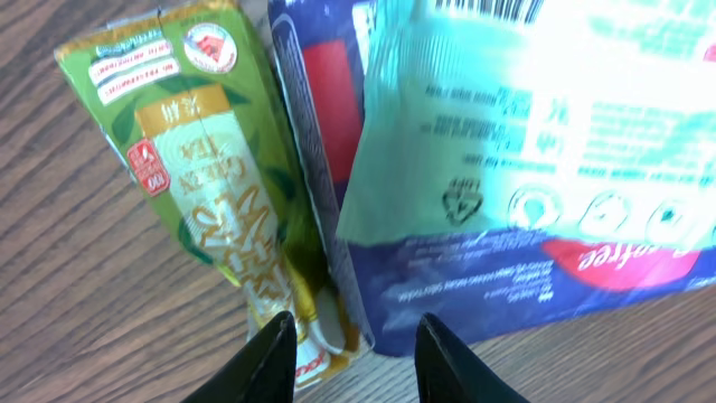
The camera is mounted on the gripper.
How far forward of the tool tip is the green packet located at (170,77), along the tool axis?
approximately 0.038 m
Left or right: which way must the jaws travel to line up with the green packet located at (170,77)?
left
For the gripper to line up with the green packet located at (170,77), what vertical move in the tool frame is needed?
up: 0.060 m
